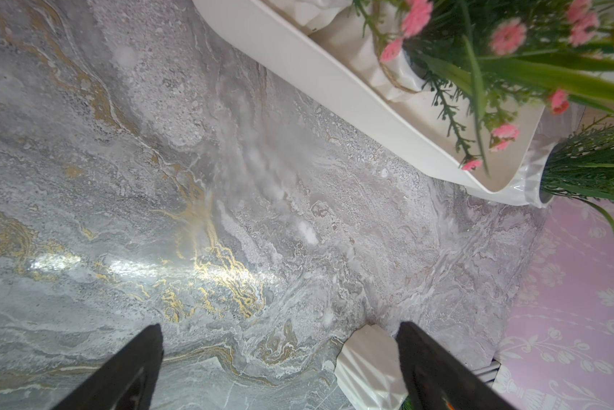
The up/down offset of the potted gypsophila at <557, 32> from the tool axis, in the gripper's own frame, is 9.9 centimeters up.
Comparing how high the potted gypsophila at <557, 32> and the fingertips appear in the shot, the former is higher.
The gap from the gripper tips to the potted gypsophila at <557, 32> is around 16.0 centimeters.
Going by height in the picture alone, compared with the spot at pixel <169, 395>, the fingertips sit higher.
